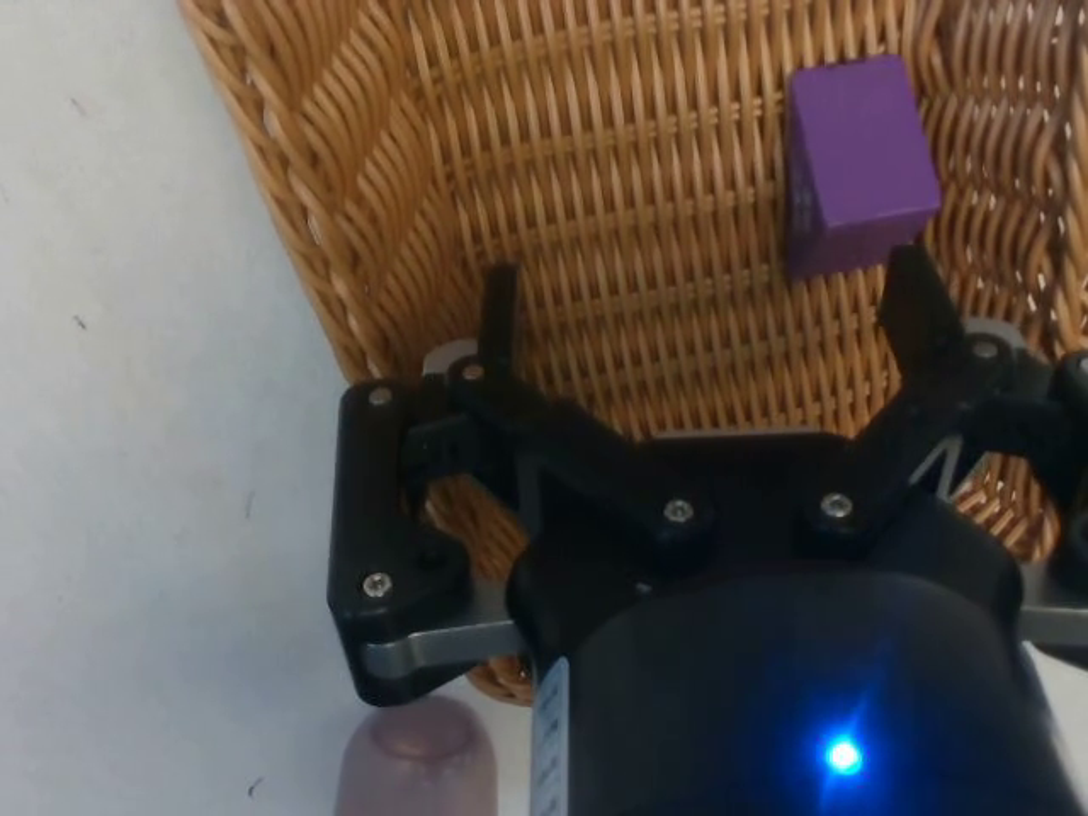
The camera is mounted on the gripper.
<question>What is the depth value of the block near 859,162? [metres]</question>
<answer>0.271 m</answer>
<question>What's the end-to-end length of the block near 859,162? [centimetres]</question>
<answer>5.7 cm</answer>
